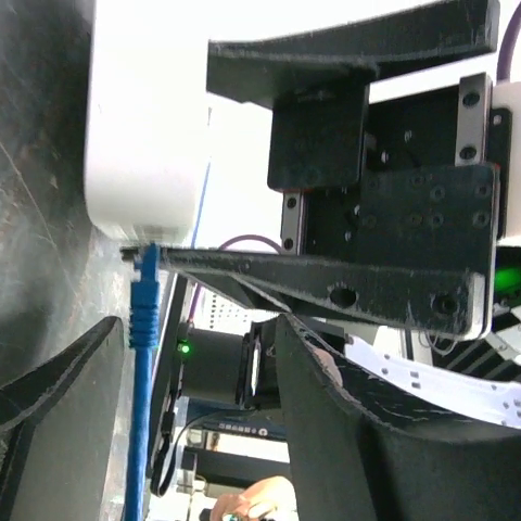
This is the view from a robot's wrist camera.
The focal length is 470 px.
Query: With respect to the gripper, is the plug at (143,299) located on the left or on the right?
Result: left
